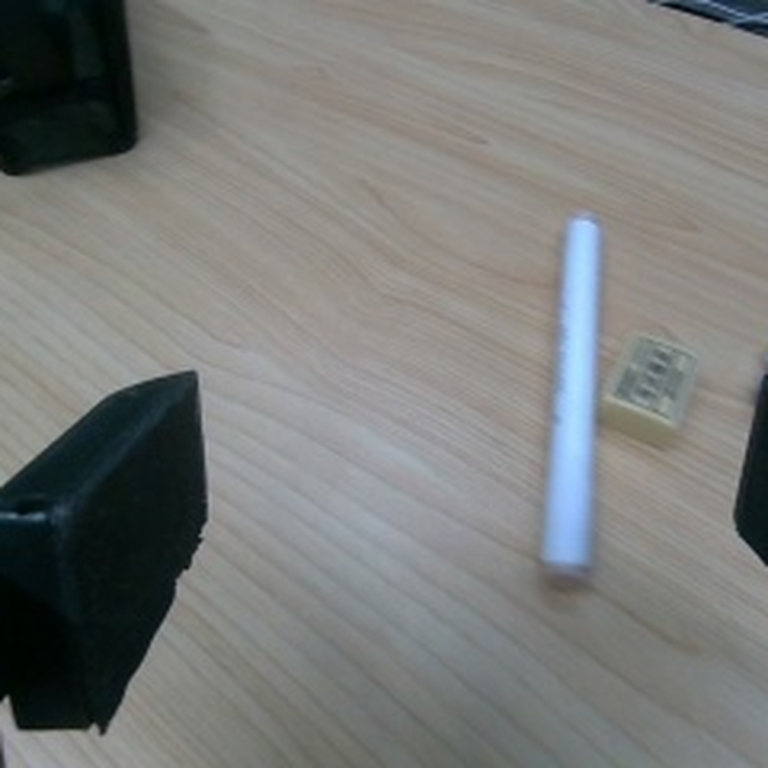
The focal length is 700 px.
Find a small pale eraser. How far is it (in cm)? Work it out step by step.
Pixel: (644, 395)
Endpoints: (611, 376), (687, 401)
Size in pixels = sqrt((687 - 611)^2 + (401 - 376)^2) = 80 px
True size ≈ 2.3 cm
Depth = focal length * true size / size in pixels = 700 * 2.3 / 80 = 20.1 cm
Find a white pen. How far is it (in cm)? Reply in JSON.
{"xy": [571, 504], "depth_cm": 18.1}
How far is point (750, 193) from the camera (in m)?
0.290
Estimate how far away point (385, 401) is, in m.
0.216
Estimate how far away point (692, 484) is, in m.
0.199
